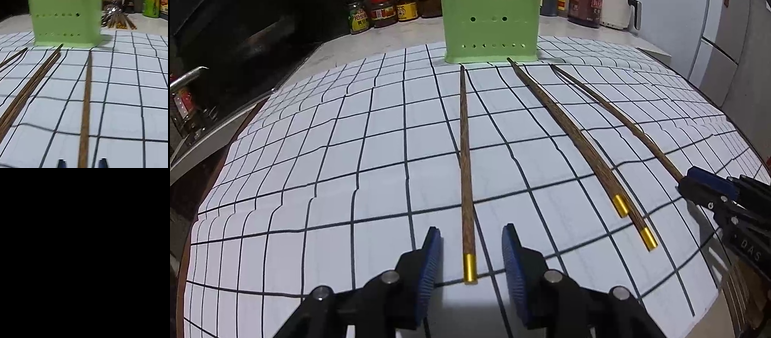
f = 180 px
<question>Is the spot at pixel (137,17) set back farther from the camera than the spot at pixel (73,167)? Yes or no?</question>
<answer>yes</answer>
<question>Is the spot at pixel (35,58) set back farther from the camera than the spot at pixel (119,29)? Yes or no?</question>
<answer>no</answer>
<question>Is the spot at pixel (69,59) set back farther from the camera than the spot at pixel (109,149)? Yes or no?</question>
<answer>yes</answer>
<question>Along the viewing direction, how far away is the spot at pixel (160,51)?</question>
<answer>approximately 32.4 cm</answer>
<question>Let me check the distance from the spot at pixel (160,51) to the spot at pixel (69,59).</question>
<answer>approximately 17.4 cm</answer>
<question>What's the 3D distance the spot at pixel (119,29) to the spot at pixel (35,58)?</question>
<answer>approximately 27.6 cm</answer>
